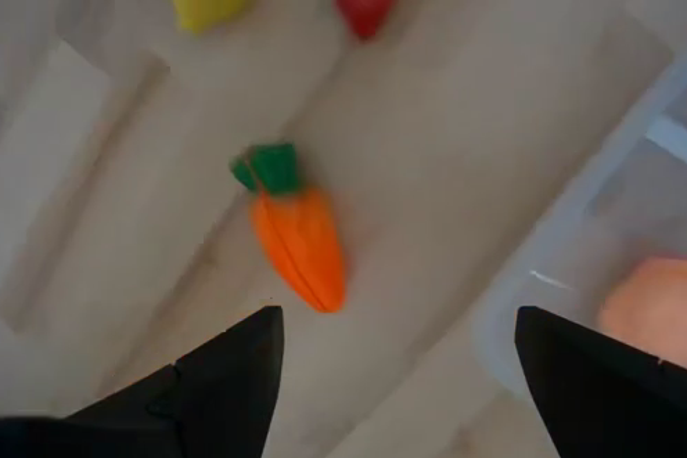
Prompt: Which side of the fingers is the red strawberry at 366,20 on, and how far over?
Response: For the red strawberry at 366,20: 0.9 cm to the left.

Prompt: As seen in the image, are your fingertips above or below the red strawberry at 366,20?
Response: In the image, the fingertips are below the red strawberry at 366,20.

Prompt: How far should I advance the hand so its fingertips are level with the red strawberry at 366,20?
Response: 14.4 cm along the approach axis.

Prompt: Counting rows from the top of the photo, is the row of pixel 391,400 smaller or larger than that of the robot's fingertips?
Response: The row number is larger for pixel 391,400.

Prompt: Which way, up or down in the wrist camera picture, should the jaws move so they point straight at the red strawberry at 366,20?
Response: The gripper should go up.

